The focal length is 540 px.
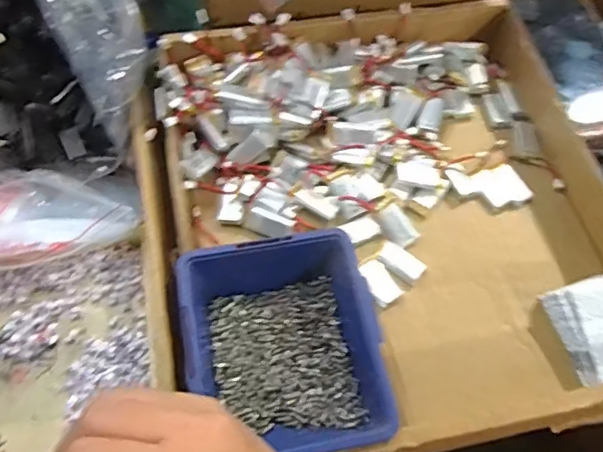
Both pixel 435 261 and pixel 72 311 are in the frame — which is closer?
pixel 72 311

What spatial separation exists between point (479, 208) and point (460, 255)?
5.2cm

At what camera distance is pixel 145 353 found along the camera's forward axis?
1.284 ft

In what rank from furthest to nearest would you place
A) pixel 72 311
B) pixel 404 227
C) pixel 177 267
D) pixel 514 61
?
pixel 514 61 > pixel 404 227 > pixel 72 311 > pixel 177 267

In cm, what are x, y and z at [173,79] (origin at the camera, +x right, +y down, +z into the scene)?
(-10.6, -12.2, 44.4)

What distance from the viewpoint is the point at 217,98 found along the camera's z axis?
45.8 centimetres

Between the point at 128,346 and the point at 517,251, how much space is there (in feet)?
1.039

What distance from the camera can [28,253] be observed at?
397mm

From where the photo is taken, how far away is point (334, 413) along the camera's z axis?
36.2 centimetres

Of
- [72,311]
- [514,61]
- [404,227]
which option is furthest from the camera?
[514,61]

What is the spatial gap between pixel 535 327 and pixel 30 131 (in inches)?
16.57

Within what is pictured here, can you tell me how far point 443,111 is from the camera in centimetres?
51.7

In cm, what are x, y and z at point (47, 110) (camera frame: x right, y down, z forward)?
(-19.4, -8.8, 41.0)

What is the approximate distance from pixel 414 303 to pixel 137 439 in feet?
0.899

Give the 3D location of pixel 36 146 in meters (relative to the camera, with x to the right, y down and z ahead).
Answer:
(-0.207, -0.062, 0.422)

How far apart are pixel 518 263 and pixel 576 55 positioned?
807 millimetres

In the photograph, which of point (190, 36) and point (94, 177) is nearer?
point (94, 177)

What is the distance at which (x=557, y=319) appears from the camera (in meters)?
0.414

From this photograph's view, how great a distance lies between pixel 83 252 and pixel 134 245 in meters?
0.039

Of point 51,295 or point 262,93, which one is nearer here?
point 51,295

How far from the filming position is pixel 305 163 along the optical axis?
460 mm

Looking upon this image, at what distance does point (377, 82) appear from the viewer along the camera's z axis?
0.502 meters

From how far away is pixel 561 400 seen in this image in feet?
1.170
